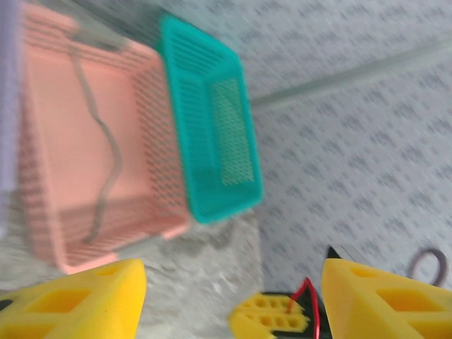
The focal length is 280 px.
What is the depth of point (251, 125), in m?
0.66
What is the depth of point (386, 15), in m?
0.56
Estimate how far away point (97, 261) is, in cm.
31.1
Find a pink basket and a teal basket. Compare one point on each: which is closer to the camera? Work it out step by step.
Pink basket: at (65, 153), depth ~ 38.0 cm
Teal basket: at (210, 104), depth ~ 68.7 cm
Comparison: 38.0 < 68.7
Closer: pink basket
